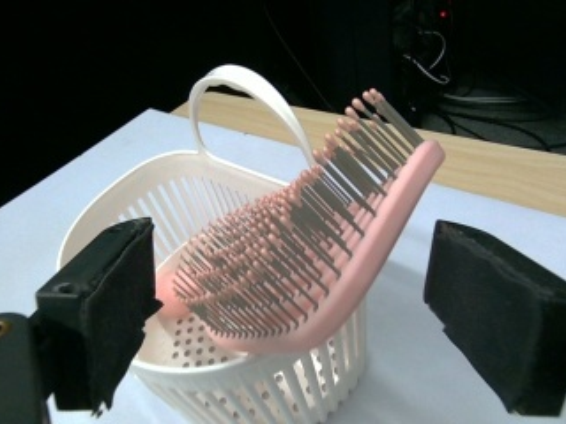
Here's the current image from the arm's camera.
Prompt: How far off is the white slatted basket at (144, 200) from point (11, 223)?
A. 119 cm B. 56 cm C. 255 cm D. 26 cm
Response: D.

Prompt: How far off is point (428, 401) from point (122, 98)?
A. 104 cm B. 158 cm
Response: A.

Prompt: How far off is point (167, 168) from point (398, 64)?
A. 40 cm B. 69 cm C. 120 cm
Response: C.

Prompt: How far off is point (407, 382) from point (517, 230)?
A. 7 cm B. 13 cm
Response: B.

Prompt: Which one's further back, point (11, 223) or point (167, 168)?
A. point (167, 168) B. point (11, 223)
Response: B.

